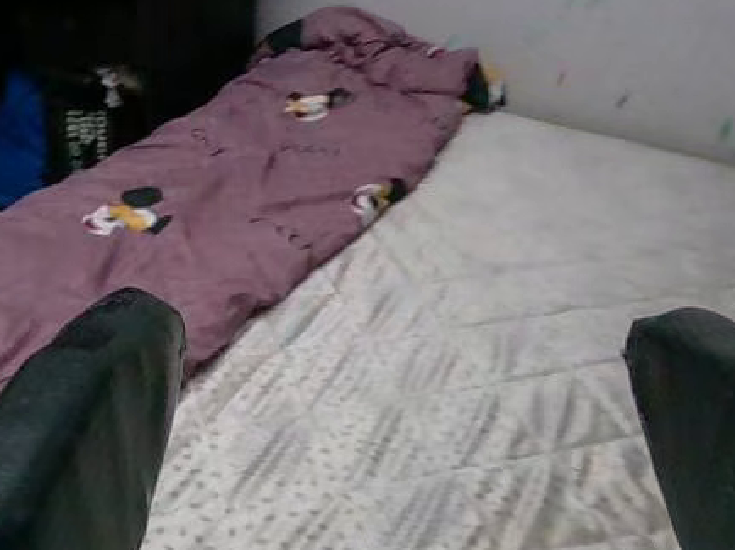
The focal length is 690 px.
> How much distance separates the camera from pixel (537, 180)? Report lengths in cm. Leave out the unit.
113.5
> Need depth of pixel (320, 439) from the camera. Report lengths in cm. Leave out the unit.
62.6
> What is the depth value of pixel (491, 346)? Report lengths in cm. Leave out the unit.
76.2
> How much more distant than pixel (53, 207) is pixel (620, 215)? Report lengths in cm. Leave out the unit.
14.8
